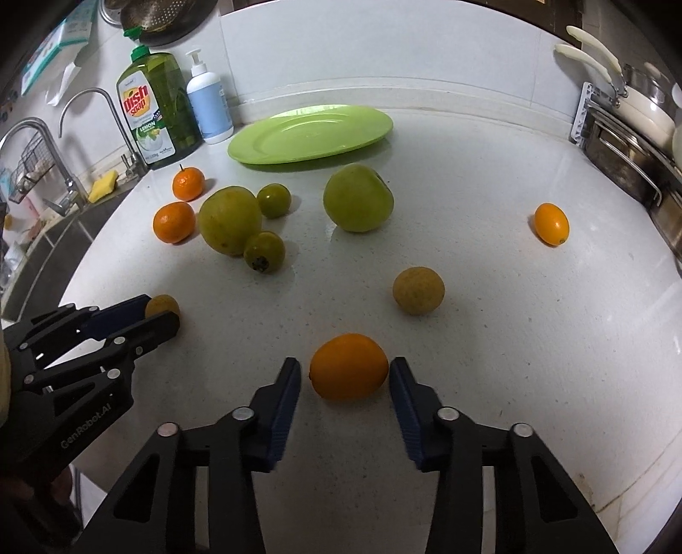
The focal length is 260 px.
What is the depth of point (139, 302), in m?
0.141
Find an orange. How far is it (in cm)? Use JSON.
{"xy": [349, 366], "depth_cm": 10.8}
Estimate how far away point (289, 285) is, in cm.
17.0
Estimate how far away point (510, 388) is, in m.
0.117
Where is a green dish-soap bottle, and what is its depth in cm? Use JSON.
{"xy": [152, 114], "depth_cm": 26.2}
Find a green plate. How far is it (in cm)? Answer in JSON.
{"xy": [316, 131], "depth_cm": 31.8}
